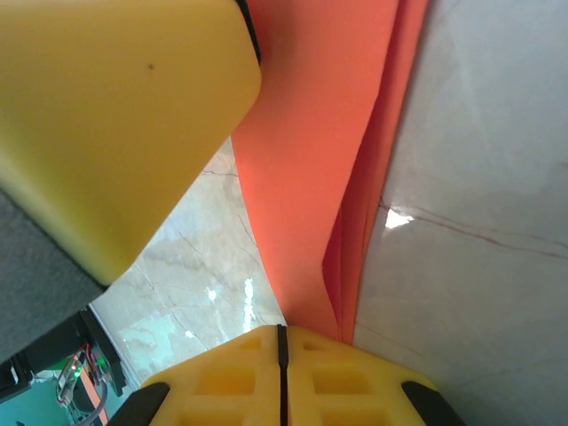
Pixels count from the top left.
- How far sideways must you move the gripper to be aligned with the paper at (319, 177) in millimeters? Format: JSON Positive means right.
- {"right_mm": 6}
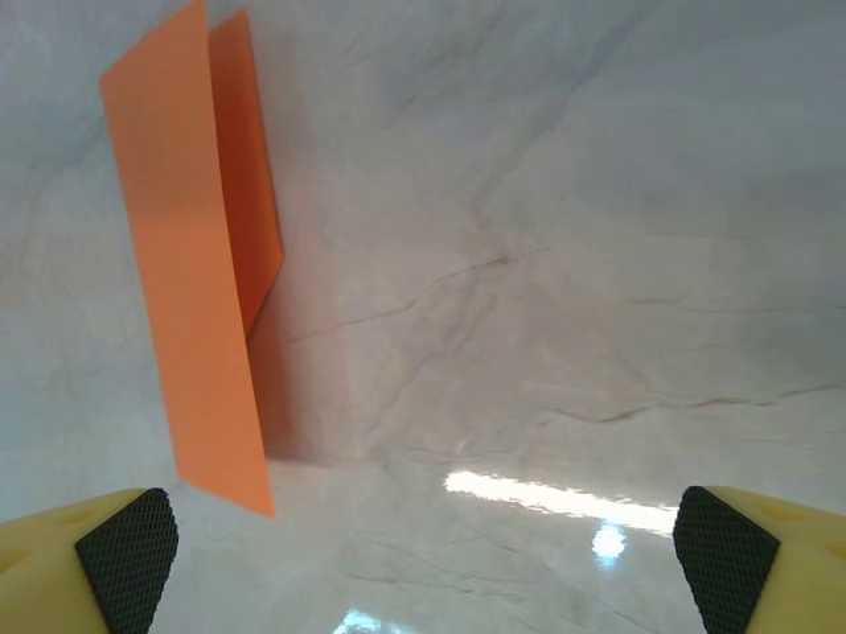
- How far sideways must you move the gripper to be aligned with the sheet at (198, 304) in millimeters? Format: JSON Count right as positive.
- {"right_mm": -90}
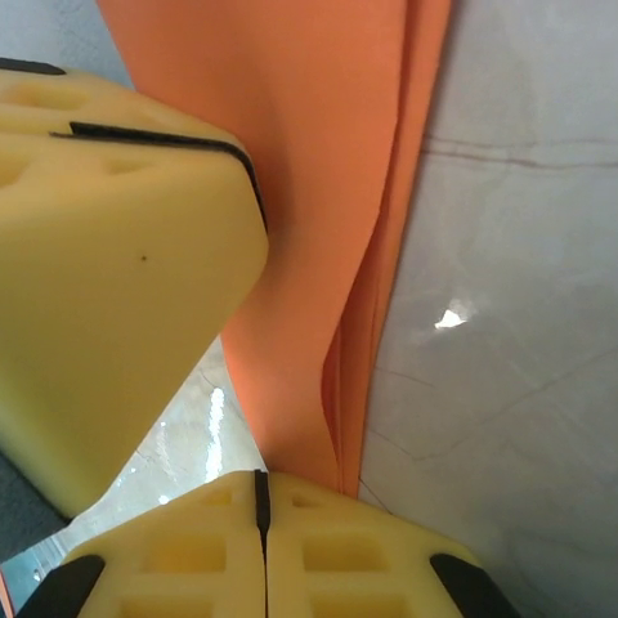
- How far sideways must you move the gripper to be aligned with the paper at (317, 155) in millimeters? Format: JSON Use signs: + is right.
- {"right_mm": 6}
